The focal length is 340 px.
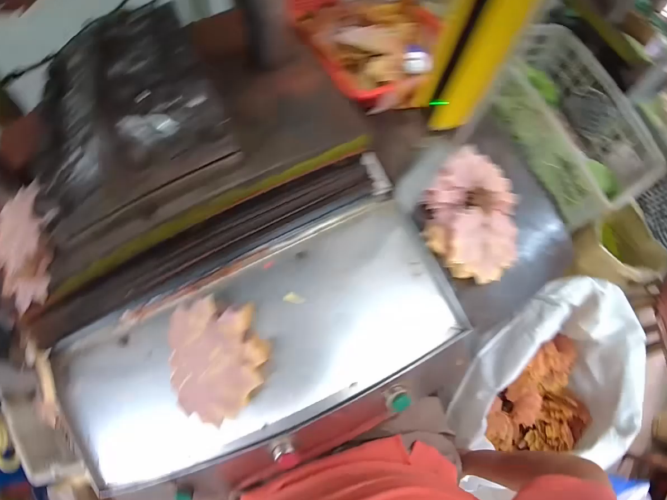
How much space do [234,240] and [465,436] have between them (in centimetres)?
47.3

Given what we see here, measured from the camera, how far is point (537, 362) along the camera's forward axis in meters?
0.62

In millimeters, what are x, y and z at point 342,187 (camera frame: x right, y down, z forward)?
(10, -71, 389)

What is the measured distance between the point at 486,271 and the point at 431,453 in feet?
0.82

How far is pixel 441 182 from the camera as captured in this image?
1.284 ft

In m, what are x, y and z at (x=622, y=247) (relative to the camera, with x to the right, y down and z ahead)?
(0.965, -0.005, 0.847)

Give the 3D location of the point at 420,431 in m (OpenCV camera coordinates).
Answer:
(0.120, 0.251, 0.417)

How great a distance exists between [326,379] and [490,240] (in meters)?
0.32

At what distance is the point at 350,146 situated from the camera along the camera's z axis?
1.191 feet

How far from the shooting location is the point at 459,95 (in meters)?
0.20

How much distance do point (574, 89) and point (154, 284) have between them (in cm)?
102.5

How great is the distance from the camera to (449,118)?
0.22 meters

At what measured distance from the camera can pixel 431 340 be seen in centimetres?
41.4

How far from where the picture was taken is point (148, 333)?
0.37 metres

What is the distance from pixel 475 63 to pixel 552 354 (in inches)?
27.63

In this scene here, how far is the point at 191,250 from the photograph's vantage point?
1.133 ft

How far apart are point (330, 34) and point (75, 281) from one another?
1.504ft

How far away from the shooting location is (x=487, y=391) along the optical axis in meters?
0.48
